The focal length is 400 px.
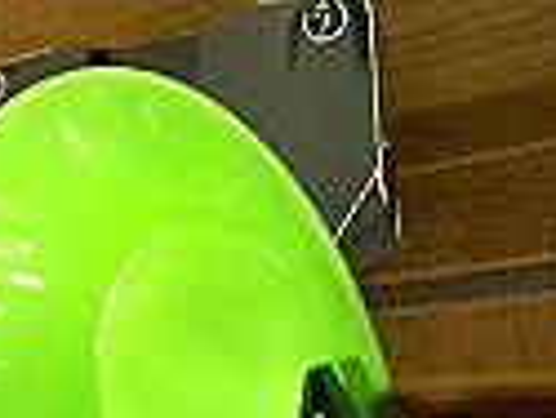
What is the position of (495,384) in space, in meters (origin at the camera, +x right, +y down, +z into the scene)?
(0.338, 0.273, 0.625)

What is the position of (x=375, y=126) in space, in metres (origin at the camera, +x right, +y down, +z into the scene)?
(0.107, -0.090, 0.441)

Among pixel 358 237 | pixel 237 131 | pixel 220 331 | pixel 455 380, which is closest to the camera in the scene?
pixel 237 131

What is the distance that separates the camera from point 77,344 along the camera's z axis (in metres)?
0.187

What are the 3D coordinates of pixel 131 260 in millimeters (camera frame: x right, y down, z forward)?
(-71, 25, 193)

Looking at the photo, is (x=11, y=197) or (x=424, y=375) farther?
(x=424, y=375)

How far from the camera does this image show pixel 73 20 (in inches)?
38.09

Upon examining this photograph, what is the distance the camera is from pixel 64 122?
0.162m

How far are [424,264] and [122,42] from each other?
0.802m

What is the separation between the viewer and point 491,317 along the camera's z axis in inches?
24.76

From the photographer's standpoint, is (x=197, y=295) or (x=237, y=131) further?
(x=197, y=295)

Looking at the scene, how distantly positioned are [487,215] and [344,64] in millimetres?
360

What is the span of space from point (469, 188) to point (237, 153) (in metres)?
0.610

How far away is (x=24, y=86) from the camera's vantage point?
2.026ft

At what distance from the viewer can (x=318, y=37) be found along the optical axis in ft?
1.581

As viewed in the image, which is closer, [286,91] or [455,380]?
[286,91]

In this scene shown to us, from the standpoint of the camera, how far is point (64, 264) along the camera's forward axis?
0.609ft

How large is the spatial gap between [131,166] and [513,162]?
0.647 meters

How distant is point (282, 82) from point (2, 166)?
36.5cm

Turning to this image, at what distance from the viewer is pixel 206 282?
6.93 inches

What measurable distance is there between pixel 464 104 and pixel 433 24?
16.0cm

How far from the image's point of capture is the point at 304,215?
12.8 cm

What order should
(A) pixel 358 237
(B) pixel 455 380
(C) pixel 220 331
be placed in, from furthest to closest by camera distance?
(B) pixel 455 380, (A) pixel 358 237, (C) pixel 220 331
